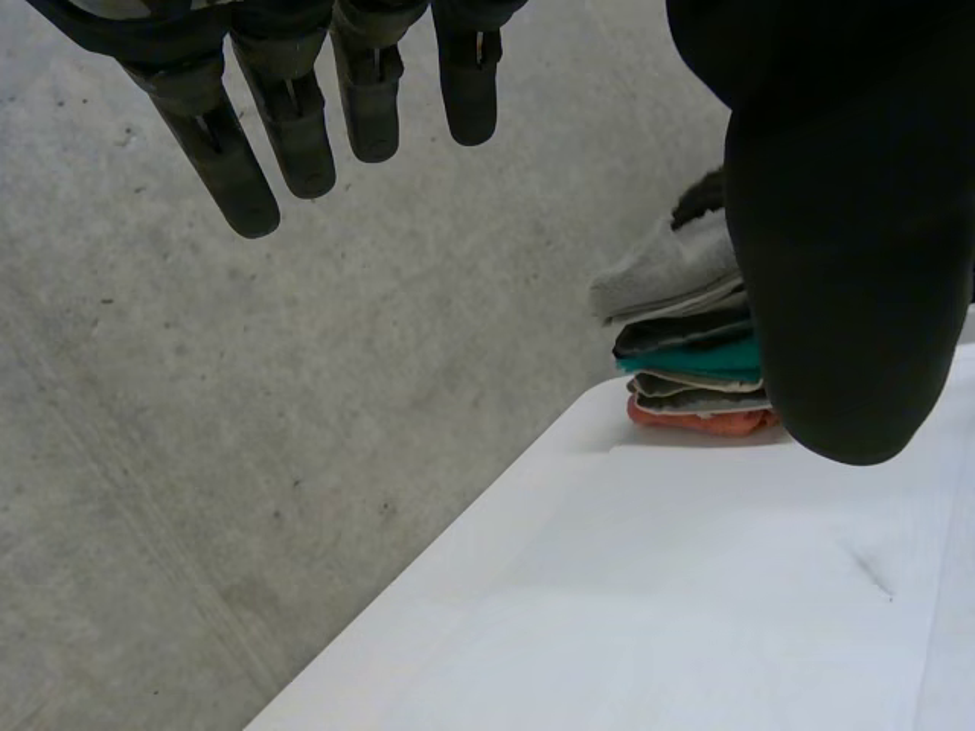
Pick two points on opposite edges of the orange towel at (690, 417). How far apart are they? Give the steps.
Real span ~ 16.8 cm
Endpoints: (628, 411), (771, 425)
Apparent span = sqrt((771 - 628)**2 + (425 - 411)**2) = 144 px
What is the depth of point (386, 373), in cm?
76.5
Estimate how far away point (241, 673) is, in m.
0.598
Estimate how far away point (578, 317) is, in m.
1.031
